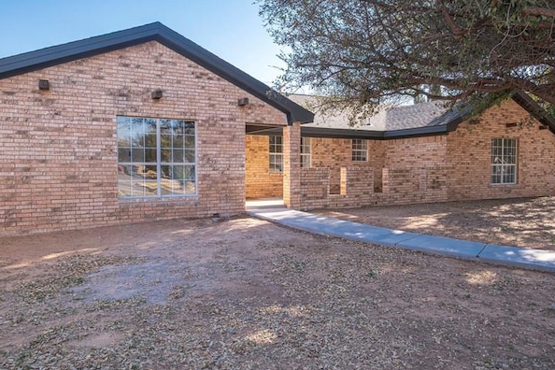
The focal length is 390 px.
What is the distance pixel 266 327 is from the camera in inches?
149

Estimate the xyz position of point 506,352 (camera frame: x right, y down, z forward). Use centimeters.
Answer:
(198, 145, 332)

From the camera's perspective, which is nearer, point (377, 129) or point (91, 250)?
point (91, 250)

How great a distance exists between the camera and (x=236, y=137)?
36.2ft

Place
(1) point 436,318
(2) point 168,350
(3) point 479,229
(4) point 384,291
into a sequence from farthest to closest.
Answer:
(3) point 479,229 → (4) point 384,291 → (1) point 436,318 → (2) point 168,350

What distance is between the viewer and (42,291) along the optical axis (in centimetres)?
492

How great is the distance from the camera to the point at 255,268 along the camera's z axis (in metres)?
5.89

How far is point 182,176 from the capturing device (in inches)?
410

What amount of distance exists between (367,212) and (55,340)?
9.84 metres

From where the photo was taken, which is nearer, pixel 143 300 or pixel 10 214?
pixel 143 300

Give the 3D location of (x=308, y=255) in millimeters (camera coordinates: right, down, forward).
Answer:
(548, 1231, 6731)

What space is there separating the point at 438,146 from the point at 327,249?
35.2 ft

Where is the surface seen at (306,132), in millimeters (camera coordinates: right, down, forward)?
(1184, -2117, 15432)

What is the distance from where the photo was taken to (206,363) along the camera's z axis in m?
3.09

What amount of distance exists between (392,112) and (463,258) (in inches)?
596

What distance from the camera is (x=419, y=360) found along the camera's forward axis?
3.18m

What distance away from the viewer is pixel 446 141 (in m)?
15.6

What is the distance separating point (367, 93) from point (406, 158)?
8.68 m

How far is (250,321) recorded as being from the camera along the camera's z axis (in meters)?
3.92

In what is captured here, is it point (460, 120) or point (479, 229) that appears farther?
point (460, 120)

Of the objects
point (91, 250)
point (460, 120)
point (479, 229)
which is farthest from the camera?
point (460, 120)

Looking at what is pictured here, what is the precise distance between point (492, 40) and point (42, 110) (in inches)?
363

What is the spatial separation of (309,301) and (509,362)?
80.9 inches
